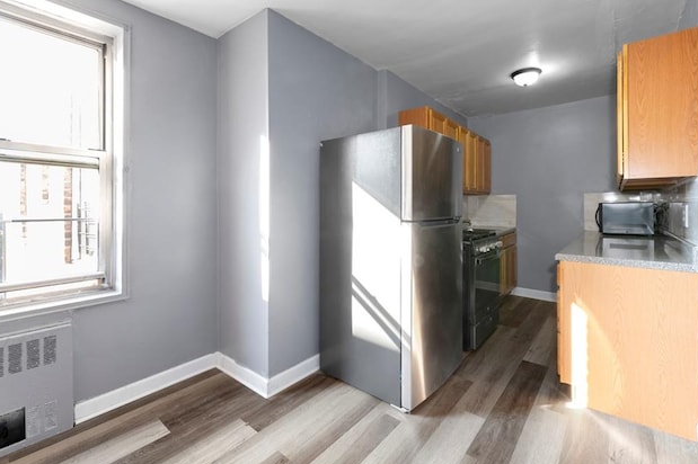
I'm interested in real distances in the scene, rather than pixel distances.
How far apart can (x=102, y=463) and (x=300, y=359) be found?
1.19 metres

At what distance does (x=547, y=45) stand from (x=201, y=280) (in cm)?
329

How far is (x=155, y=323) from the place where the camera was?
89.7 inches

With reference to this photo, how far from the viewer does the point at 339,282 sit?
237 cm

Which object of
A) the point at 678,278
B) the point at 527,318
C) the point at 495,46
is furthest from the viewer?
the point at 527,318

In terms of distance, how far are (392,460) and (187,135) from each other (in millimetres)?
2399

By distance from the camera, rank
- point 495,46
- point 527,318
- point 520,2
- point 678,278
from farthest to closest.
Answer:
point 527,318, point 495,46, point 520,2, point 678,278

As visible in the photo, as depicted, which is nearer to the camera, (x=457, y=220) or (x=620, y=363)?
(x=620, y=363)

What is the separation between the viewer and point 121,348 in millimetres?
2120

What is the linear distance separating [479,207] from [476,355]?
269 cm

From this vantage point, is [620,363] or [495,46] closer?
[620,363]

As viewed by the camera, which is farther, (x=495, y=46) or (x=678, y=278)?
(x=495, y=46)

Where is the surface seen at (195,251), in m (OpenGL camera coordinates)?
(-1.13, -0.15, -2.47)

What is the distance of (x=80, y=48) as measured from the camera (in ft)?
6.86

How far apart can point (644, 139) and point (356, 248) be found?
173 centimetres

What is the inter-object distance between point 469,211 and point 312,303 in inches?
132

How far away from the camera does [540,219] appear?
4388mm

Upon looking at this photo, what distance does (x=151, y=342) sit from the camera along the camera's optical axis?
7.42ft

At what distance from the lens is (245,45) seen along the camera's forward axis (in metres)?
2.32

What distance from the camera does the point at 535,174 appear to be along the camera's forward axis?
4.43 meters

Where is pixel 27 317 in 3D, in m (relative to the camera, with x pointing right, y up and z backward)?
(-1.72, -0.46, -1.80)

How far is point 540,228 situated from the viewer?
4.38 metres

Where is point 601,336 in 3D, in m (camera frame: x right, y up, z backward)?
(1.48, -0.61, -1.94)
